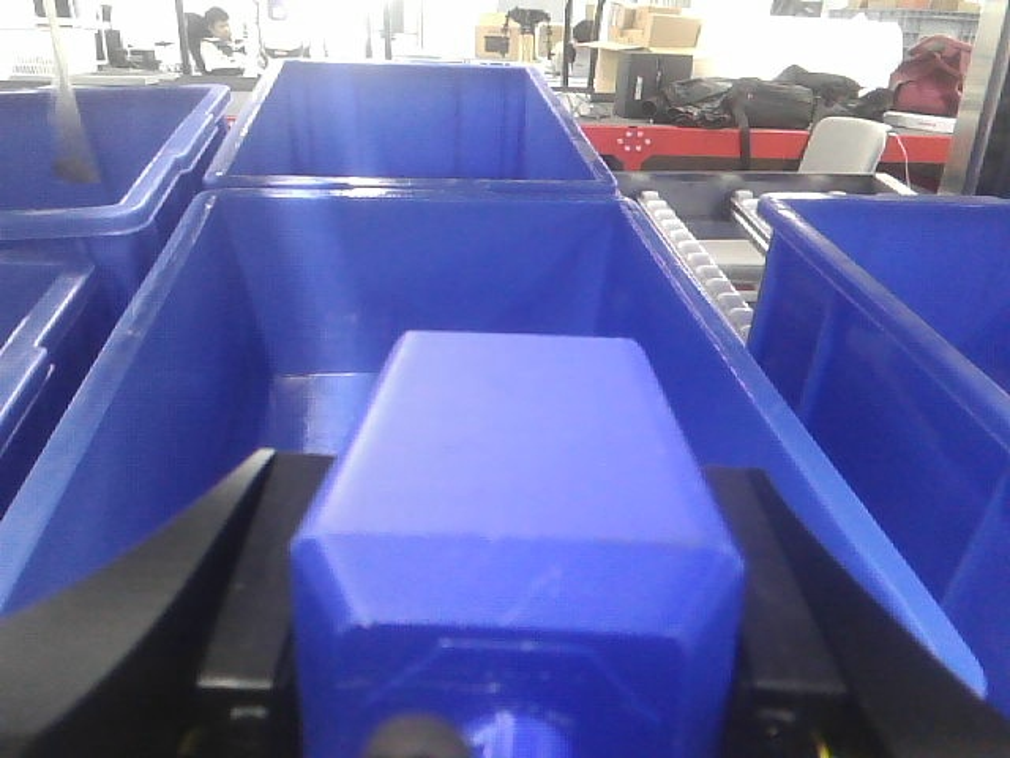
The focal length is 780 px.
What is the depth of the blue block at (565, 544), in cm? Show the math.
Physical size ≈ 4.1 cm
Endpoints: (292, 544), (734, 544)
Apparent size = 734 - 292 = 442 px
Depth = focal length · physical size / apparent size = 780 · 4.1 / 442 = 7.2 cm
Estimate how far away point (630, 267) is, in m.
0.601
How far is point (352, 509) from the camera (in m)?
0.077
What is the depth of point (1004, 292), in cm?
74.2
